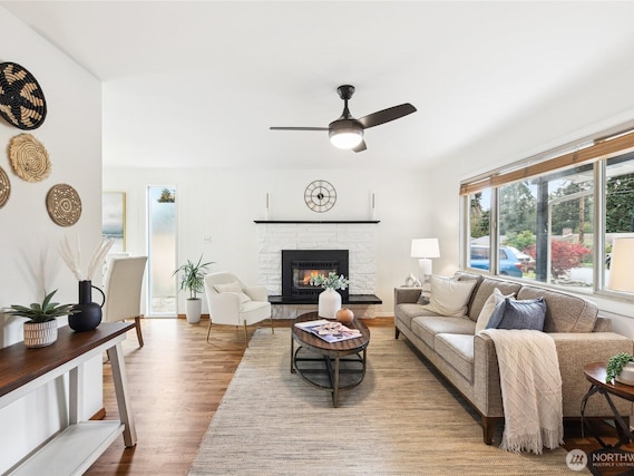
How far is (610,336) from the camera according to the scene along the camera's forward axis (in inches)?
79.2

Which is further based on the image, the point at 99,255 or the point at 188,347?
the point at 188,347

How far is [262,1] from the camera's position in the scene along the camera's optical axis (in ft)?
4.79

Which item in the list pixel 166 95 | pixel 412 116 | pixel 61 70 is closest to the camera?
pixel 61 70

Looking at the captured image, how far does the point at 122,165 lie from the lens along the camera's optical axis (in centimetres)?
460

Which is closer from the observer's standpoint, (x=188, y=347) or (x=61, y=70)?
(x=61, y=70)

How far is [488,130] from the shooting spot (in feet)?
10.6

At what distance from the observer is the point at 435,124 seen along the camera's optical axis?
3038mm

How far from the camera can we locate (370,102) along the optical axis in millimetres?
2521

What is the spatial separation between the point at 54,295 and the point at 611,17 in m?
3.48

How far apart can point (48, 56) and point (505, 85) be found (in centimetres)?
304

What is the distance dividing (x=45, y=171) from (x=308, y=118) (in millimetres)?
2019

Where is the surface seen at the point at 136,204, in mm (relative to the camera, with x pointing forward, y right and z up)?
(4850, -2920, 541)

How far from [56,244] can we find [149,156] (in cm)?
264

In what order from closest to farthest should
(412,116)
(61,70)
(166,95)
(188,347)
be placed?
(61,70) < (166,95) < (412,116) < (188,347)

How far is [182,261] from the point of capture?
4890 millimetres

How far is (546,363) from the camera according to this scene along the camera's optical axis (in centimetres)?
188

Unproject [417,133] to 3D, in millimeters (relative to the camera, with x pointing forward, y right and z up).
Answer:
(3288, 1082, 1131)

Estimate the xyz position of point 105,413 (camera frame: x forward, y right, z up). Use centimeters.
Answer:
(225, -159, -132)

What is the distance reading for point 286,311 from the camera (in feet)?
15.7

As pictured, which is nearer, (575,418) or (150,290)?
(575,418)

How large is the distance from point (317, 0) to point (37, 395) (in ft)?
8.44

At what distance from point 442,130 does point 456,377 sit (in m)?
2.39
